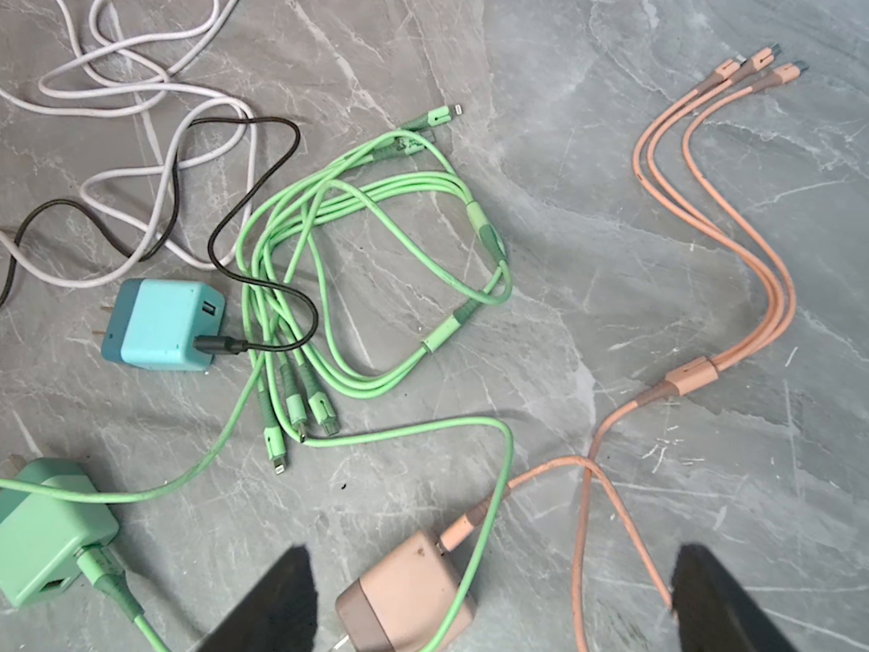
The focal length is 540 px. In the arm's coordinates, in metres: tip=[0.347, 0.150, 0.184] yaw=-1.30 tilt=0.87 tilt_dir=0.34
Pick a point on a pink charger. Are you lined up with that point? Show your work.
Pink charger: pixel (404, 609)
Going straight down, the gripper lands at: (514, 530)
Offset right in the image ≈ -0.045 m
Offset up in the image ≈ -0.026 m
Image right, in the arm's axes = (cos(yaw), sin(yaw)) = (cos(-1.30), sin(-1.30)) = (0.267, -0.964)
Image up, in the arm's axes = (-sin(yaw), cos(yaw)) = (0.964, 0.267)
Move = offset right * image right + offset up * image up = -0.045 * (0.267, -0.964) + (-0.026) * (0.964, 0.267) = (-0.037, 0.036) m
Goal = tip + move = (0.347, 0.150) + (-0.037, 0.036) = (0.310, 0.186) m
Distance to move = sqrt((-0.037)^2 + 0.036^2) = 0.052 m
Lined up (within 0.02 m)? 0.052 >= 0.02, so no
